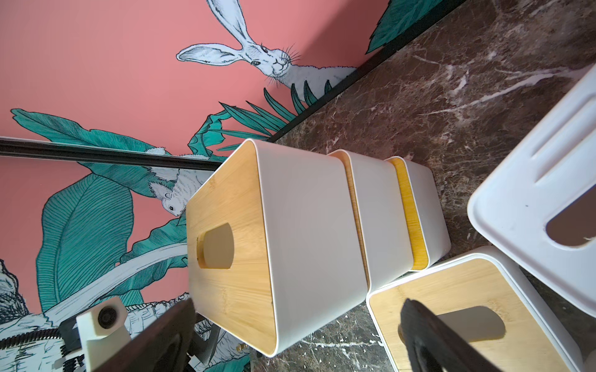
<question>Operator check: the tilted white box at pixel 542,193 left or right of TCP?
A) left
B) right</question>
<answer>B) right</answer>
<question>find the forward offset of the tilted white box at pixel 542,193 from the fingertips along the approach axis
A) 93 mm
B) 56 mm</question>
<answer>A) 93 mm</answer>
